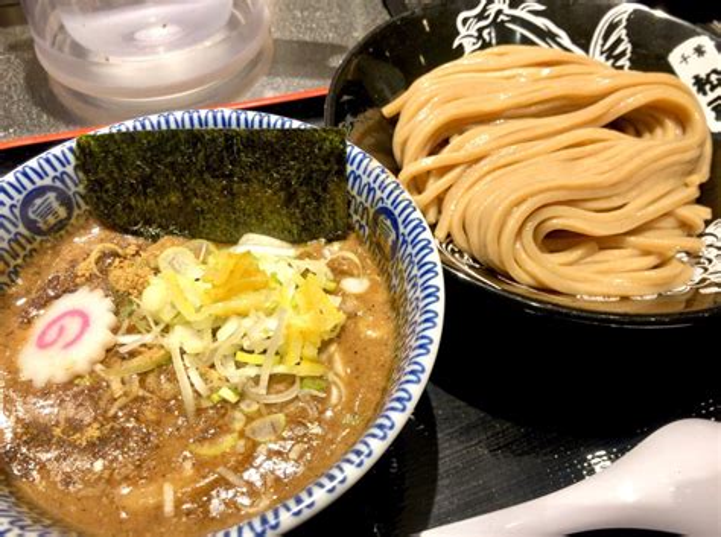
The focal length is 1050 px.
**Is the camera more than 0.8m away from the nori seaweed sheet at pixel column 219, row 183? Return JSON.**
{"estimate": false}

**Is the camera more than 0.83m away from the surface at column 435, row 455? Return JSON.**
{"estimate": false}

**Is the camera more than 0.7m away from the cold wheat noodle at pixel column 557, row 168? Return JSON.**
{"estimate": false}

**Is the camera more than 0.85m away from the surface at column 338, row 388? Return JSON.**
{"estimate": false}

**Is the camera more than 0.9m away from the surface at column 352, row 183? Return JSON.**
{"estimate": false}

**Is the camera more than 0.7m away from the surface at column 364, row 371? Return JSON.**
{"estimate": false}

